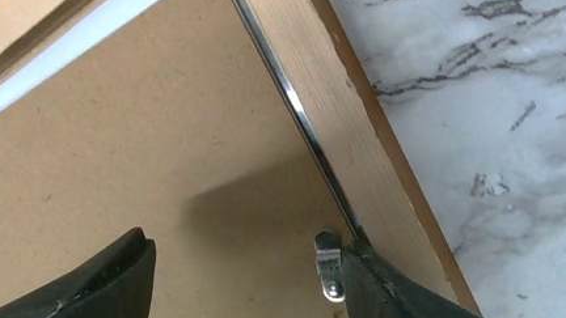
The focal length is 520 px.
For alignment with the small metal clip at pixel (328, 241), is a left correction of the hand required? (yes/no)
No
